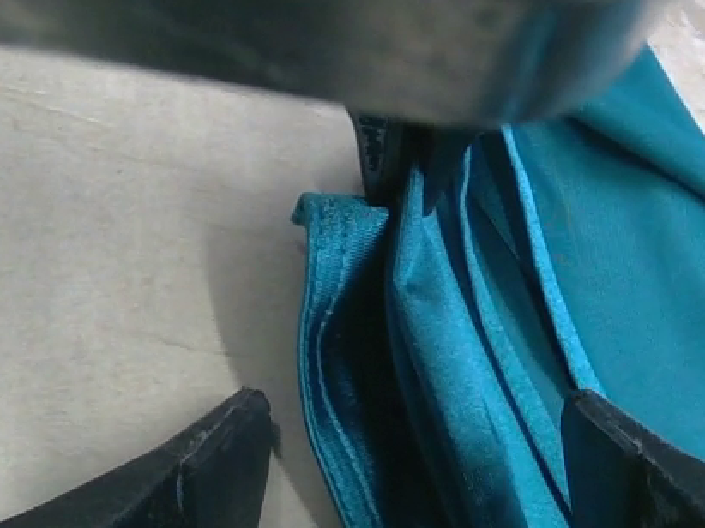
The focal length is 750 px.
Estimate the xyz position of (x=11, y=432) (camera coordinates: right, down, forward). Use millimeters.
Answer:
(-63, 32, 142)

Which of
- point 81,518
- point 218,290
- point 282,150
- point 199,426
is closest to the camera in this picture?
point 81,518

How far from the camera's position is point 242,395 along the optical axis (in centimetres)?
13.8

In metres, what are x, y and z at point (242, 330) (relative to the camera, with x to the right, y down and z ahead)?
(-0.024, 0.015, 0.166)

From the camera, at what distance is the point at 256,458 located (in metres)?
0.134

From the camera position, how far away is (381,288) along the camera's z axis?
0.532 feet

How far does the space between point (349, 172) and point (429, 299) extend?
0.175 ft

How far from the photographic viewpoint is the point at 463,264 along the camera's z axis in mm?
181

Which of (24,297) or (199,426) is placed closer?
(199,426)

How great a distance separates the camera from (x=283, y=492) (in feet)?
0.486

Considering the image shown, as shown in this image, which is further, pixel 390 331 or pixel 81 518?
pixel 390 331

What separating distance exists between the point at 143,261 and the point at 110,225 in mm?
12

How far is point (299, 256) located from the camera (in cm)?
18.1

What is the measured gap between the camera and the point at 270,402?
0.156m

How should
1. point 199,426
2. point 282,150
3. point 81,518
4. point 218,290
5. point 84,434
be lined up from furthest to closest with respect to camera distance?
point 282,150
point 218,290
point 84,434
point 199,426
point 81,518

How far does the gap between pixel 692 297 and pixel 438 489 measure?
0.324ft

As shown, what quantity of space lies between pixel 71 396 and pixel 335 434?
5.2cm

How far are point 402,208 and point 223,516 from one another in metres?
0.077

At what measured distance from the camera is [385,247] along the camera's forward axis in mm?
162

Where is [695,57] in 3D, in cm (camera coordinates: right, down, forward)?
(13.2, -8.0, 28.2)

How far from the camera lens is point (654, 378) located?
185 millimetres

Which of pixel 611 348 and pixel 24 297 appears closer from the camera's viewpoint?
pixel 24 297

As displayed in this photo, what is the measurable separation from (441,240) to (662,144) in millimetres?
90
